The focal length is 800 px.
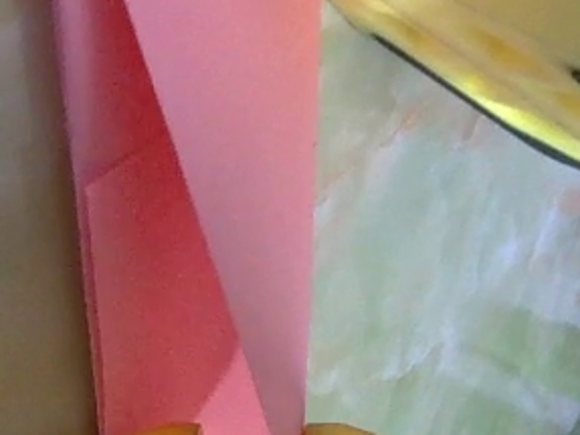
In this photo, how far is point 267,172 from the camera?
0.303 ft

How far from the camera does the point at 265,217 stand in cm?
9.4

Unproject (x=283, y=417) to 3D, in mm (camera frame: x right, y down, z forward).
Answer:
(-1, 24, 99)

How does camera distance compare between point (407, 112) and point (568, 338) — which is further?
point (568, 338)

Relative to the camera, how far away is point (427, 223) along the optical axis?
6.02 inches

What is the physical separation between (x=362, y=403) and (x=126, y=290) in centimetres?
7.8

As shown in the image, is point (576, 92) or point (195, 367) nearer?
point (576, 92)

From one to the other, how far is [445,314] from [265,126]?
0.323 feet

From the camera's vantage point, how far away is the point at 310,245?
10.4cm

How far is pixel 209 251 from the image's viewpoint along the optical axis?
92 mm

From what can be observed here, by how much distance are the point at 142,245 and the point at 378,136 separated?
5.5 centimetres

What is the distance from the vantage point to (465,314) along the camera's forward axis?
187mm

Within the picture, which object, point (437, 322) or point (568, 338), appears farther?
point (568, 338)

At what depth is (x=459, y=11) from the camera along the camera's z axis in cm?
6.9

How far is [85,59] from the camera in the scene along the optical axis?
69 millimetres

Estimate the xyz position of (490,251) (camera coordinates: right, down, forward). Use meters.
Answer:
(0.047, 0.008, 0.191)

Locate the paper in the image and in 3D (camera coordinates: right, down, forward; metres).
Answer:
(203, 43), at (-0.009, -0.017, 0.078)
